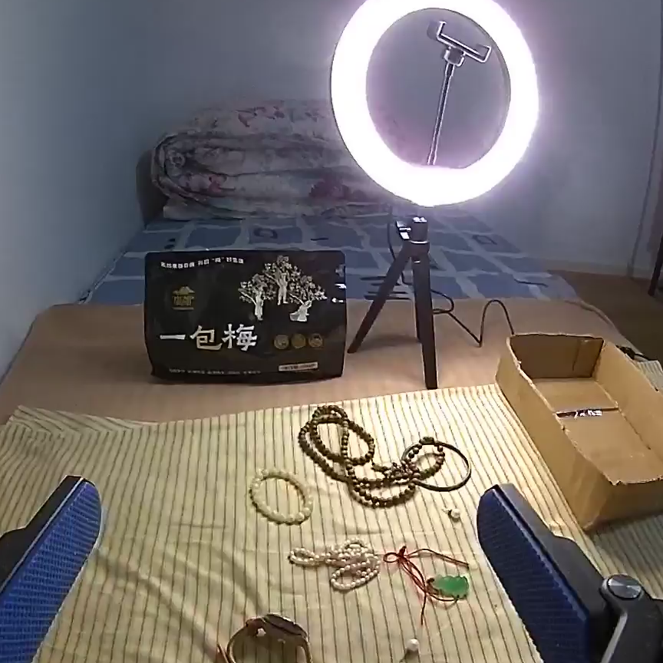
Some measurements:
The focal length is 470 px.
Measure the bag for me, longest side. Use m.
0.231 m

How much is the width of the bag? Use m.
0.150 m

Judging from the image, how far is the bag at [254, 315] from the brown watch at [275, 627]? Use m.
0.344 m

For this image, determine the depth of the green pendant. Use m.
0.310 m

